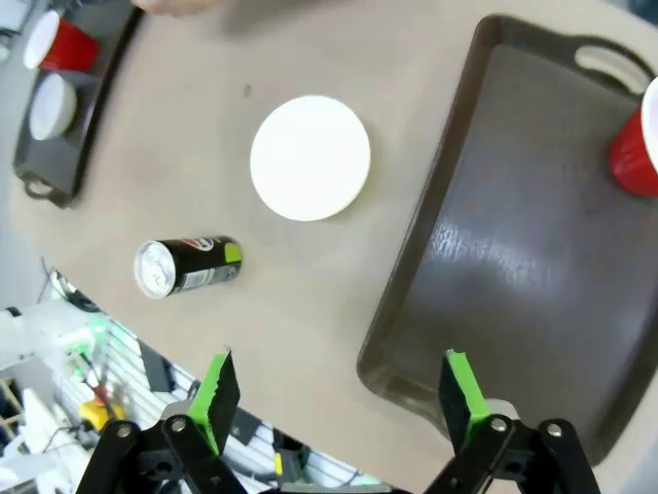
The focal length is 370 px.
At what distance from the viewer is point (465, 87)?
298 mm

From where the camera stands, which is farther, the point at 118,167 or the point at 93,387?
the point at 93,387

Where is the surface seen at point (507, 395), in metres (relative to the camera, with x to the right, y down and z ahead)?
(0.170, 0.138, 0.323)

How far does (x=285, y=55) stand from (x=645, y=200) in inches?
16.03

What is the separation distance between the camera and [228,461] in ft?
2.046

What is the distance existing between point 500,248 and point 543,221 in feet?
0.159

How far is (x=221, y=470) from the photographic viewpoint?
7.5 centimetres

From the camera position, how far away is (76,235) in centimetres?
51.1

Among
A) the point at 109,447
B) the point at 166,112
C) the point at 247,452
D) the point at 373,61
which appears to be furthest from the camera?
the point at 247,452

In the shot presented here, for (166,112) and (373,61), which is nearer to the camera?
(373,61)

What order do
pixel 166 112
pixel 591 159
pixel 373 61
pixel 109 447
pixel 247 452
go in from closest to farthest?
pixel 109 447 → pixel 591 159 → pixel 373 61 → pixel 166 112 → pixel 247 452

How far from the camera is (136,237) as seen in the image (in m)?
0.460

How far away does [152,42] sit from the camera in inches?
17.29

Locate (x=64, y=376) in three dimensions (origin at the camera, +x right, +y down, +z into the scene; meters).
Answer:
(-0.615, 0.275, 0.663)

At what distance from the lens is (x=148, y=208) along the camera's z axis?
449 mm

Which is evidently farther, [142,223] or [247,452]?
[247,452]

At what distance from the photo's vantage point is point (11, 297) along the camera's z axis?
90.6cm

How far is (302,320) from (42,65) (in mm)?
539

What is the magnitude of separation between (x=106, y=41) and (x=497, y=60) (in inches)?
22.92

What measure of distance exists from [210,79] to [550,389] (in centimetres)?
51.4

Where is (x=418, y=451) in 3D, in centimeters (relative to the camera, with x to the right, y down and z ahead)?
(9.1, 21.0, 35.6)

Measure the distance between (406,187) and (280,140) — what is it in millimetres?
126

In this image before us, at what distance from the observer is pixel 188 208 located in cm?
42.6
